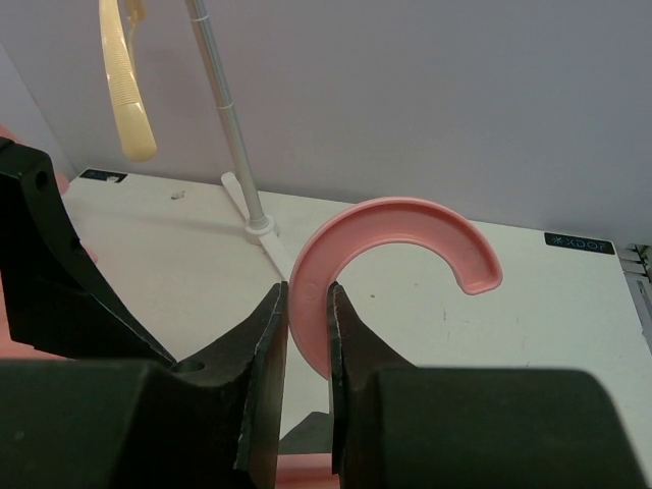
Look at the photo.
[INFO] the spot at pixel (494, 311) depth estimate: 0.60m.
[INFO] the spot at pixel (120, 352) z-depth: 0.19m.
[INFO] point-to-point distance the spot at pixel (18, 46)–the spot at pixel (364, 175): 0.68m.
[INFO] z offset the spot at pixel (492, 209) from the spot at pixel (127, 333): 0.54m.
